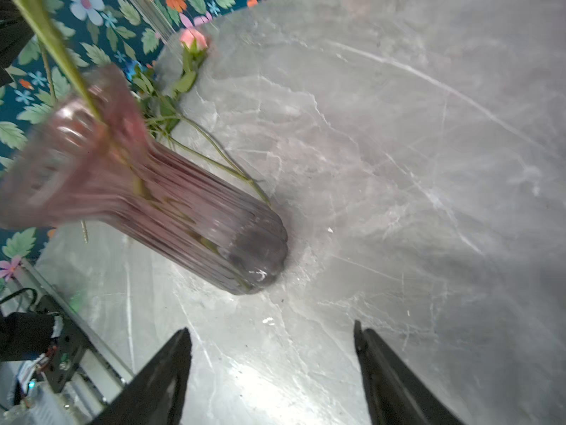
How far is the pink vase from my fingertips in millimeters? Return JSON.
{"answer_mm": 106}
